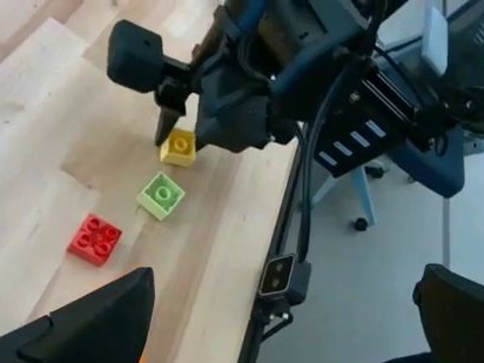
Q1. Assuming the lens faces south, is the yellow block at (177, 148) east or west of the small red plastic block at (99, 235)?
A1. West.

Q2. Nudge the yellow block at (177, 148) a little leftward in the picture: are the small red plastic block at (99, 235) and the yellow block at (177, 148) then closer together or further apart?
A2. Closer together.

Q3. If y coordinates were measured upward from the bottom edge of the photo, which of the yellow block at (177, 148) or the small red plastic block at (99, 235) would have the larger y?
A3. The yellow block.

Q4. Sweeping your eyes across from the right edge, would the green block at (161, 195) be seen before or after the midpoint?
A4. After.

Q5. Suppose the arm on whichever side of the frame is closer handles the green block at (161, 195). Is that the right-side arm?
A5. No.

